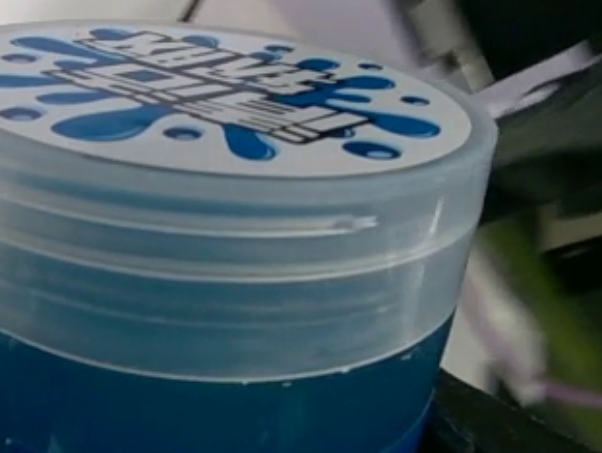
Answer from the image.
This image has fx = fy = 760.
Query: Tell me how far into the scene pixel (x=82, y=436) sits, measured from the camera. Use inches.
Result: I'd say 3 inches.
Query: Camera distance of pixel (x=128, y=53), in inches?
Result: That's 4 inches.
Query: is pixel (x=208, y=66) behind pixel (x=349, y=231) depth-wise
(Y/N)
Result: Y
